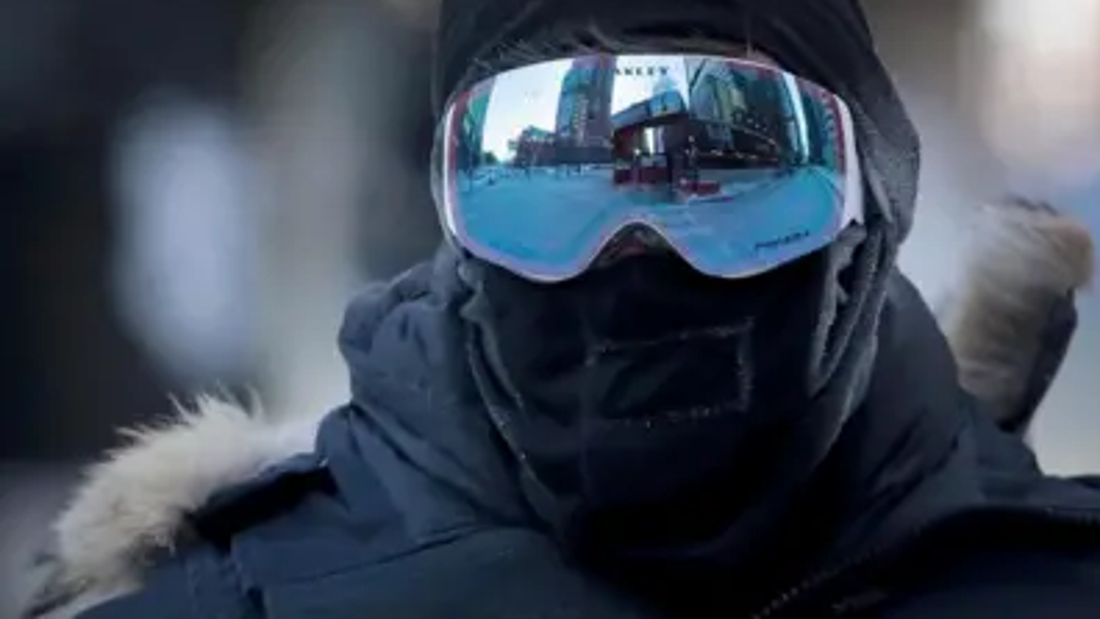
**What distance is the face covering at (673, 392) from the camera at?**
44.2 in

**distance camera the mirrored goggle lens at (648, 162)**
44.8 in

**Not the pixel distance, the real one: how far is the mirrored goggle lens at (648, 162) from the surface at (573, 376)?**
3.8 in

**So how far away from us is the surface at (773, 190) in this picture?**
45.3 in

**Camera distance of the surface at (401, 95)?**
66.2 in

